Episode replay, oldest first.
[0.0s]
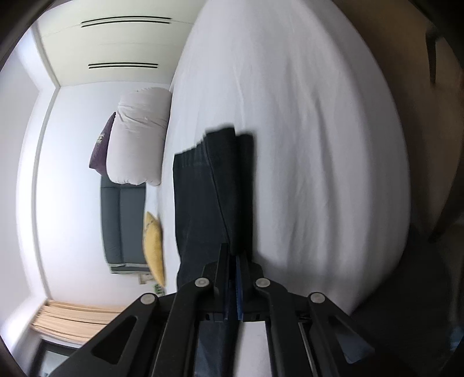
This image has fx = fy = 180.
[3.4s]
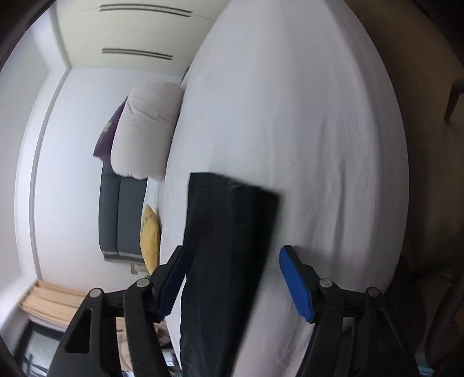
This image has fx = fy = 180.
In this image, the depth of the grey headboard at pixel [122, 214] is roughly 5 ft.
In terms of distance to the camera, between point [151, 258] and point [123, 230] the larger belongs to point [123, 230].
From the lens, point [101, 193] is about 5 ft away.
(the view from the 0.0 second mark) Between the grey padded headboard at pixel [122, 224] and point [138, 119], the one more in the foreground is point [138, 119].
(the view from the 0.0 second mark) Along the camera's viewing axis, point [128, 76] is 5 ft out.
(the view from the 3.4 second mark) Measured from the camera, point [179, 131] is 2 ft away.
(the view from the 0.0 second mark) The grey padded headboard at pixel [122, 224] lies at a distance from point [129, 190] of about 1 ft.
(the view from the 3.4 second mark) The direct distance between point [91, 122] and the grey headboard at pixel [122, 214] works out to 4 ft.
